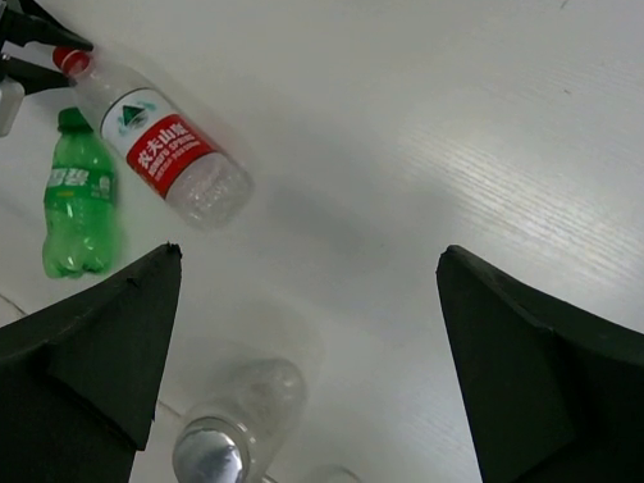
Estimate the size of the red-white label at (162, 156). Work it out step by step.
Physical span: about 5.8 cm
Edge pixels: (141, 176), (193, 128)
Apparent span = sqrt((193 - 141)^2 + (176 - 128)^2) = 71 px
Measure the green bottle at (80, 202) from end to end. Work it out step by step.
Physical span: about 15.1 cm
Edge pixels: (80, 114), (80, 274)
Apparent span = 274 - 114 = 160 px
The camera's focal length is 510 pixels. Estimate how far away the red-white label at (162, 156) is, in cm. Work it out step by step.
Depth = focal length * physical span / apparent span = 510 * 5.8 / 71 = 41.7 cm
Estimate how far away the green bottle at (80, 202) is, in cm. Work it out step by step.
Depth = focal length * physical span / apparent span = 510 * 15.1 / 160 = 48.1 cm
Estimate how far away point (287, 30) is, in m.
0.453
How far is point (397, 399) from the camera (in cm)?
43.1
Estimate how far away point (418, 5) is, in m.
0.427
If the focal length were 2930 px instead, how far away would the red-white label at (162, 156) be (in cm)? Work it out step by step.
Depth = focal length * physical span / apparent span = 2930 * 5.8 / 71 = 239.4 cm
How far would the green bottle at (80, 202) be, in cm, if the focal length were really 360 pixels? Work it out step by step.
Depth = focal length * physical span / apparent span = 360 * 15.1 / 160 = 34.0 cm
